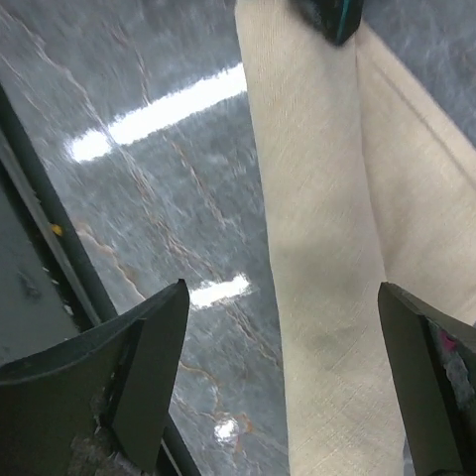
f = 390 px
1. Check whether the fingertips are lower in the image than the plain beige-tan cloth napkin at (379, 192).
yes
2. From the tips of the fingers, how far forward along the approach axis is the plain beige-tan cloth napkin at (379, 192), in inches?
2.7 in
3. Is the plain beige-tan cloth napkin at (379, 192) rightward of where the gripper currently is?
yes
